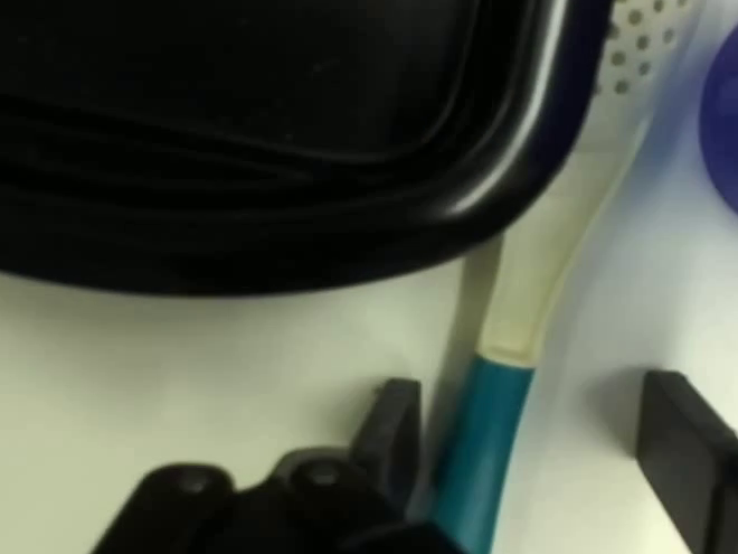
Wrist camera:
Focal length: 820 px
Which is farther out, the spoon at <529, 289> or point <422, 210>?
the spoon at <529, 289>
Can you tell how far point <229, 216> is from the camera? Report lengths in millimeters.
133 mm
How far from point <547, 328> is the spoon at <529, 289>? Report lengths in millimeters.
10 mm
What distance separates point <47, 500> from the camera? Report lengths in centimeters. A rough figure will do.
17 cm
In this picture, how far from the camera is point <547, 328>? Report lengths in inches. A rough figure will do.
7 in
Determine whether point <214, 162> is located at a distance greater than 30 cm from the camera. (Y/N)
N
